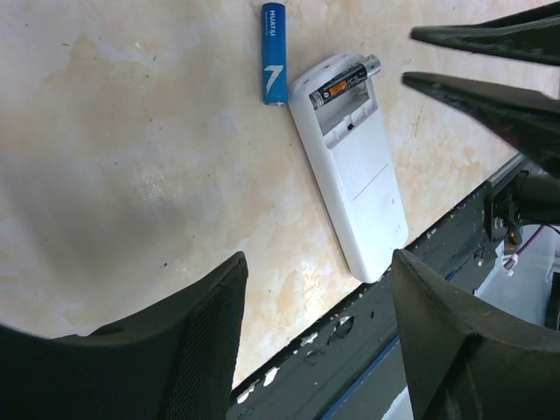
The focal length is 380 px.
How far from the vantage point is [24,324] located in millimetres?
128

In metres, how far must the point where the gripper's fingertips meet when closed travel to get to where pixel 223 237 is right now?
0.049

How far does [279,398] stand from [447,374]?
0.505ft

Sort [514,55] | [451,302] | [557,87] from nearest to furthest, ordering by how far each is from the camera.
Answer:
1. [451,302]
2. [514,55]
3. [557,87]

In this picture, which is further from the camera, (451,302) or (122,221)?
(122,221)

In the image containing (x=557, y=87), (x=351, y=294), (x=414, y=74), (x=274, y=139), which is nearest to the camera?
(x=414, y=74)

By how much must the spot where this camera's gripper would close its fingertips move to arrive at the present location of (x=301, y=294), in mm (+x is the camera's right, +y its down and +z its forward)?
(-4, 29, 66)

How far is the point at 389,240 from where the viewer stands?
23.7cm

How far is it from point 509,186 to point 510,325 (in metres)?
0.419

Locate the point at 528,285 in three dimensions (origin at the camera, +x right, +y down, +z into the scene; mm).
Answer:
(413, 127, 585)

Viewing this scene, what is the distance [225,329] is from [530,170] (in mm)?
508

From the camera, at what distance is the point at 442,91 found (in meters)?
0.149

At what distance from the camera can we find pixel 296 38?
184 mm

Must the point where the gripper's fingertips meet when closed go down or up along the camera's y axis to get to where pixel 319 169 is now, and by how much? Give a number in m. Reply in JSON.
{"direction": "up", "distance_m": 0.041}

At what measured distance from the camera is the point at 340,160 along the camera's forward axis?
194mm

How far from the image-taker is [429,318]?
9.4 centimetres

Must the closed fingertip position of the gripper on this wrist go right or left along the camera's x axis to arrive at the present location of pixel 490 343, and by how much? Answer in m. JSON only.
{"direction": "right", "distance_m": 0.019}

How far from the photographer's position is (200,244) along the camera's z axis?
6.53 inches

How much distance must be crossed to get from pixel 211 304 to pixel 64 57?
0.296ft

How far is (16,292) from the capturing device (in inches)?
4.92

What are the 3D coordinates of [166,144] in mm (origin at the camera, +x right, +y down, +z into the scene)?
(-43, -25, 149)

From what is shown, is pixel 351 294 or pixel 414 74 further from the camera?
pixel 351 294

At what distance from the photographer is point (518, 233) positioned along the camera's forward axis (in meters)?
0.440

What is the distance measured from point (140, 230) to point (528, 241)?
573 mm

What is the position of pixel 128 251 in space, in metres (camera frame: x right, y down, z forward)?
(-0.055, 0.015, 0.146)

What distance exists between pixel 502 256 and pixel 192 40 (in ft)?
1.503

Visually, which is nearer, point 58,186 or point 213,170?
point 58,186
